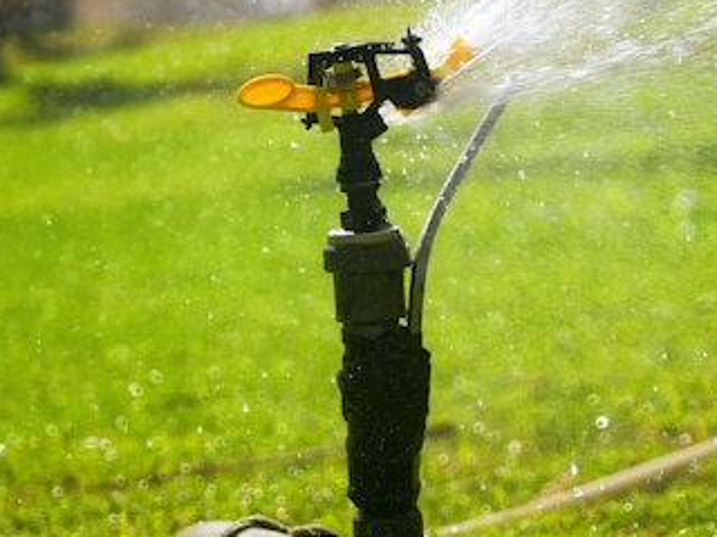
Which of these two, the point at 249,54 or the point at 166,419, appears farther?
the point at 249,54

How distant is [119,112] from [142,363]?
9203 mm

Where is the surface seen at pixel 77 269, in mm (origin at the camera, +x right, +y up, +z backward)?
(-1254, -5, -8176)

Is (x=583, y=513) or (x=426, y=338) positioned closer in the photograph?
(x=583, y=513)

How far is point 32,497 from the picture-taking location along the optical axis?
455cm

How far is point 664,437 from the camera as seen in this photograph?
4.49 m

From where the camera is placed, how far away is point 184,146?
1221cm

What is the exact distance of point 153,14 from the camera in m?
22.8

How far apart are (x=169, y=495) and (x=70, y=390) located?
1400 millimetres

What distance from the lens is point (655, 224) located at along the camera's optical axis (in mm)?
7223

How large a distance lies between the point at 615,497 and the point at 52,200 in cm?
760

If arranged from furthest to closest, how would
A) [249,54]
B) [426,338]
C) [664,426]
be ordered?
[249,54], [426,338], [664,426]

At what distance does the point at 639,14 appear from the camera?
4.11 meters

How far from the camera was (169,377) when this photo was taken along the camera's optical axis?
5.77 metres

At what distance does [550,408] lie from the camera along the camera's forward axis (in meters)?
4.87

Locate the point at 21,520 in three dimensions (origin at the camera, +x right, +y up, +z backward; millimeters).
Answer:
(-796, -595, -4328)

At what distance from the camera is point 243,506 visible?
4.24m

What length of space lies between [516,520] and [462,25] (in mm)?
1170

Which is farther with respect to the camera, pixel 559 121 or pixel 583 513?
pixel 559 121

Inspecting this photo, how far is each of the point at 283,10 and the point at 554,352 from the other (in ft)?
34.0

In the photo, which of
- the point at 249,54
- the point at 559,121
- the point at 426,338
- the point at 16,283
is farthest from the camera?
the point at 249,54

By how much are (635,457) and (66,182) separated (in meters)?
8.05

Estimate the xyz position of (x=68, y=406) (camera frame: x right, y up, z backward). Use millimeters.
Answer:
(-873, -415, -5515)
